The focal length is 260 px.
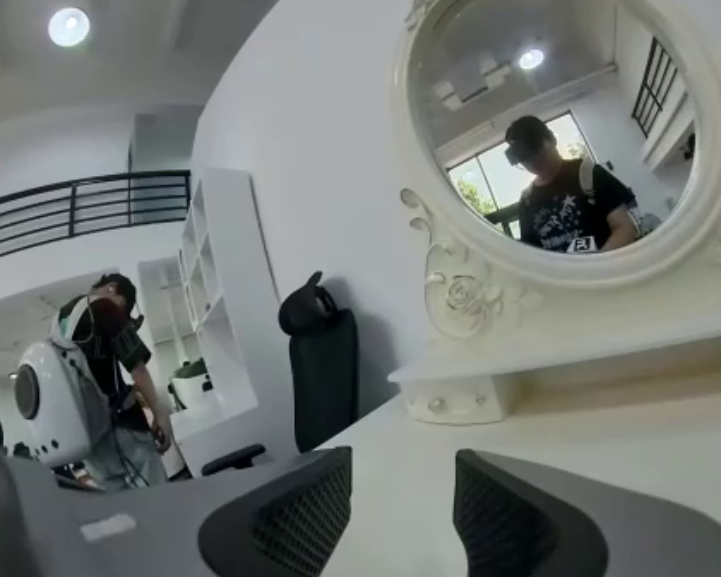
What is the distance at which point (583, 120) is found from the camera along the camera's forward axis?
0.28m

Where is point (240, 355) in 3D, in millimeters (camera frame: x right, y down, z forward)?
(-513, 269, 1052)

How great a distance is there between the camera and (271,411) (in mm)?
1030

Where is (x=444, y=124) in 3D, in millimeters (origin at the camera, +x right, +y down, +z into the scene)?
(145, -313, 439)

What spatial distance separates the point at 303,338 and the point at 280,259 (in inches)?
16.20

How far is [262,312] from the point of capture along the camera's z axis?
3.827 feet

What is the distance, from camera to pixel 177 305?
2.67 m

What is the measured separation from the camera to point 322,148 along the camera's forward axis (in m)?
0.81

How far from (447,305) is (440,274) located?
0.189 ft

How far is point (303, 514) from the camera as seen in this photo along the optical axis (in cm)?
5.9

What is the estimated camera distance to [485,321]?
398 millimetres

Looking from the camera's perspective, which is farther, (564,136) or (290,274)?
(290,274)

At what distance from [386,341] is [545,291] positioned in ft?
1.49

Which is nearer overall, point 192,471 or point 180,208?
point 192,471

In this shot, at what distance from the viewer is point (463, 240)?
0.40 m

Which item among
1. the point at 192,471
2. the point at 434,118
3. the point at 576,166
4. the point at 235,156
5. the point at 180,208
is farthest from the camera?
the point at 180,208

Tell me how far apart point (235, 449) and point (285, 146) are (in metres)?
1.21

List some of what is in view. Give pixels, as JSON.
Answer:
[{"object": "oval mirror", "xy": [562, 115]}, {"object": "dressing table", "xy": [682, 425]}]
